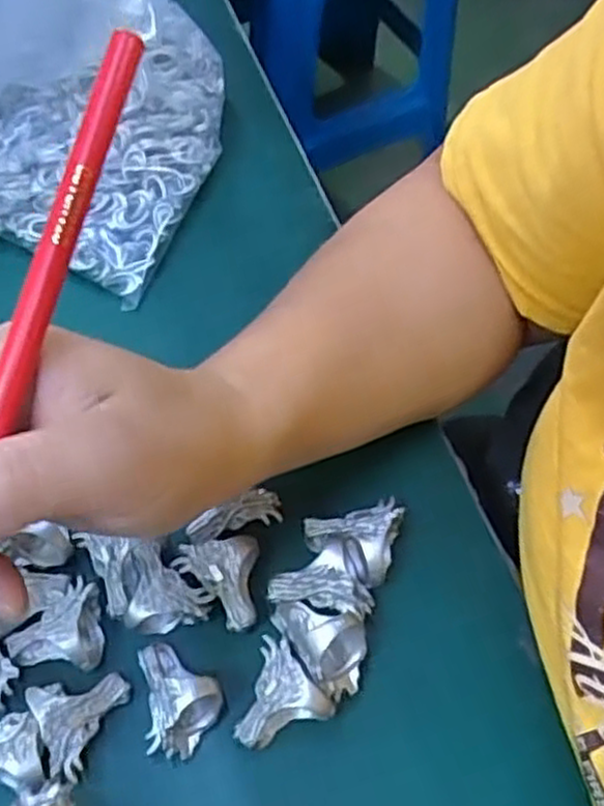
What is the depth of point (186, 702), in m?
0.270
